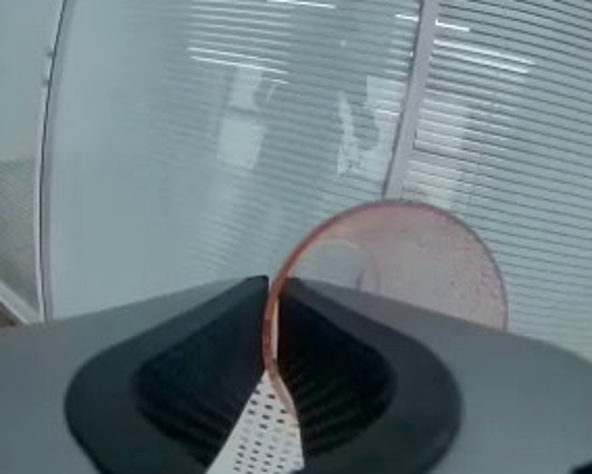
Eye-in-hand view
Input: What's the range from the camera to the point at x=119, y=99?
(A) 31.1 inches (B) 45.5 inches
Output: (A) 31.1 inches
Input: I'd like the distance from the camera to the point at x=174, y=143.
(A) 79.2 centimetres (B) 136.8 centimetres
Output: (A) 79.2 centimetres
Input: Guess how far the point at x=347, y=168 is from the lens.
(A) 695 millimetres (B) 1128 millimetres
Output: (A) 695 millimetres
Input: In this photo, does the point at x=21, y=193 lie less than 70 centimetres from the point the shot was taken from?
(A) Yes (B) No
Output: (B) No
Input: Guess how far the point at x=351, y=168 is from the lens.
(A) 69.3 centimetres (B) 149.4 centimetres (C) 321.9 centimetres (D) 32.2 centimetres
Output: (A) 69.3 centimetres
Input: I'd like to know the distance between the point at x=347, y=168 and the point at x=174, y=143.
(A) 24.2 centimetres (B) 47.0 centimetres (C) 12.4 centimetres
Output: (B) 47.0 centimetres
